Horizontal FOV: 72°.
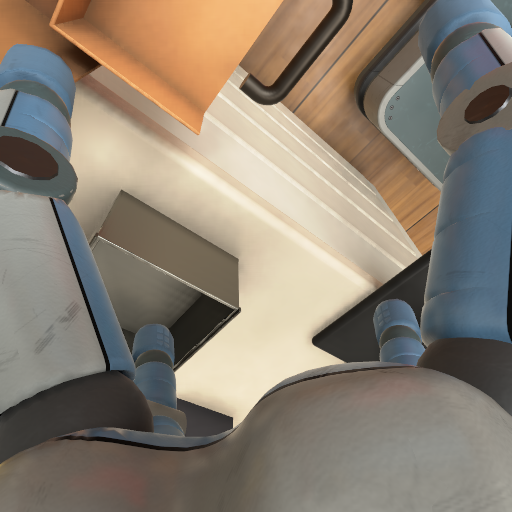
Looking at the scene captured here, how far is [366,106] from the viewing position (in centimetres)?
82.5

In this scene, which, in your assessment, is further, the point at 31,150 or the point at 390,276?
the point at 390,276

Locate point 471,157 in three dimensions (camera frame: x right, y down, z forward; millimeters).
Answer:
(40, -18, 65)

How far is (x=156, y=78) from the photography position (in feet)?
0.66

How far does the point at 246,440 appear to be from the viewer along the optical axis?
35 mm

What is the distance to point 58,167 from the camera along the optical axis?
0.251 feet

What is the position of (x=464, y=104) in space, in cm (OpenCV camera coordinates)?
(4.4, -3.2, 7.5)

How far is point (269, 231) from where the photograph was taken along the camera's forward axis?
0.29 m

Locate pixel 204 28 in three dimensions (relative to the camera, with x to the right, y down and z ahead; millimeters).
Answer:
(-28, -125, 194)

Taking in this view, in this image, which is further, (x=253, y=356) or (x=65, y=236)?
(x=253, y=356)

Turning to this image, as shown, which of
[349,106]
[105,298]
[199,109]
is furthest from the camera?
[349,106]

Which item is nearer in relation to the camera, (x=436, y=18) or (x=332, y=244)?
(x=436, y=18)

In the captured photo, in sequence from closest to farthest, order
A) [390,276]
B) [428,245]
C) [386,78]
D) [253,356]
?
[253,356]
[390,276]
[386,78]
[428,245]

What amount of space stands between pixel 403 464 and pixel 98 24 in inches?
9.29

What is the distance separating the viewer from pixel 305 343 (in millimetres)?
385

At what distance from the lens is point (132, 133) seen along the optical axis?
0.24 metres

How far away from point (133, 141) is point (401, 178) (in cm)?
106.2

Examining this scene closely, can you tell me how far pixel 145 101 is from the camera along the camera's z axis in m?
0.32

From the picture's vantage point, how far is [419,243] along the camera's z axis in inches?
51.15

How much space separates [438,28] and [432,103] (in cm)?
77.4

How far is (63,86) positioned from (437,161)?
35.14 inches

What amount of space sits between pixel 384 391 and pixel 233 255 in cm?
27.5

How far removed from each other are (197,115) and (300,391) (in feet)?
0.66
